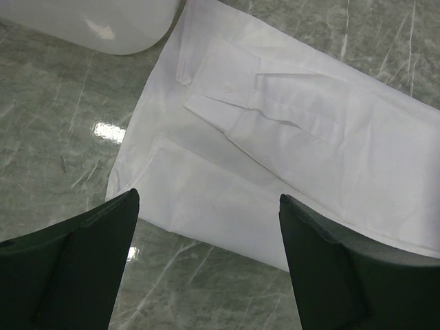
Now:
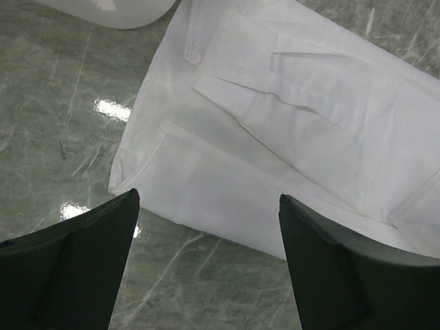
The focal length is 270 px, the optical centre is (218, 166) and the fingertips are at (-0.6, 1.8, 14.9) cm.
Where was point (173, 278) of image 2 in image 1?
[167, 286]
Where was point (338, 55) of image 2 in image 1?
[316, 75]
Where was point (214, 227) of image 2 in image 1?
[206, 235]
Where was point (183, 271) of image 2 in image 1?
[176, 279]
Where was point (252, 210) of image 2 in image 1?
[242, 218]
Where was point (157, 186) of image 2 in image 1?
[151, 196]
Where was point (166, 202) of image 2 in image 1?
[159, 211]
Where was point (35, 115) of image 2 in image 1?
[39, 132]
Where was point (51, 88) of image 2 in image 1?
[54, 107]
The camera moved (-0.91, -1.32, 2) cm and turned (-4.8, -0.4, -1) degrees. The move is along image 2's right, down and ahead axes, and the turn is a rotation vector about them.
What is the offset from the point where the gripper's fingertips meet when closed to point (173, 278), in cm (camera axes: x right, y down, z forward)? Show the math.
Same point in image 1: (167, 286)
Lens distortion: small
With the camera's turn undone = (167, 286) rotated by (4.8, 0.4, 1) degrees = (169, 259)
Parallax in y = 259 - 278 = -19 px
Pixels from centre = 259 - 166 = 93 px
Depth = (focal length * move down - pixels from centre * move ahead) / parallax = (270 * (-1.32) - 93 * 2) / (-19) = (-356.4 - 186) / (-19) = -542.4 / (-19) = 28.5 cm
Right of the camera = (x - centre x) * depth / focal length = (173 - 218) * 28.5 / 270 = -4.8 cm
Down from the camera = (y - centre y) * depth / focal length = (278 - 166) * 28.5 / 270 = 11.8 cm
From the fingertips = (right, down, depth) - fingertips = (-4.8, 11.8, 28.5) - (-0.6, 1.8, 14.9) = (-4.2, 10.0, 13.6) cm
If I closed now, would that point be between the fingertips? no
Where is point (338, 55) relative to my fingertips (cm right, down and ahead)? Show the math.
Same point in image 1: (316, 75)
Lens distortion: small
With the camera's turn undone = (316, 75) rotated by (4.8, 0.4, 1) degrees = (323, 51)
Parallax in x = 323 - 338 = -15 px
Pixels from centre = 323 - 218 = 105 px
Depth = (focal length * move right - pixels from centre * move ahead) / parallax = (270 * (-0.91) - 105 * 2) / (-15) = (-245.7 - 210) / (-15) = -455.7 / (-15) = 30.4 cm
Right of the camera ≈ 13.6 cm
Down from the camera ≈ -12.7 cm
From the fingertips = (right, down, depth) - fingertips = (13.6, -12.7, 30.4) - (-0.6, 1.8, 14.9) = (14.2, -14.5, 15.5) cm
If I closed now, would that point be between the fingertips? no
